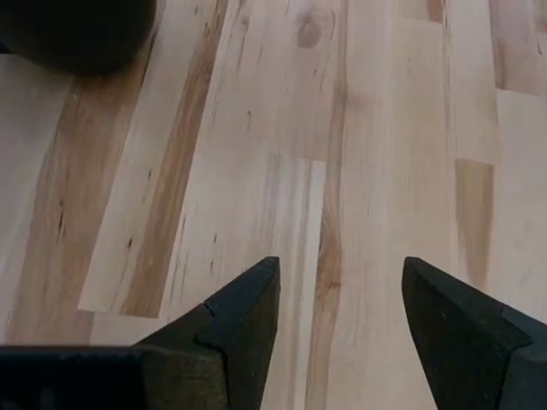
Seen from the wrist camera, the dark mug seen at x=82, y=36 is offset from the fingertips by 0.142 metres to the left.
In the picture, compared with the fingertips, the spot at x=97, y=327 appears lower.
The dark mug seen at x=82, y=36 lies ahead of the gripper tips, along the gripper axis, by 0.134 metres.
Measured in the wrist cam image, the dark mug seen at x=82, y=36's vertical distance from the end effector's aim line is 0.077 metres up.
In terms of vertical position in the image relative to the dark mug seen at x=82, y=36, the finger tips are further down.
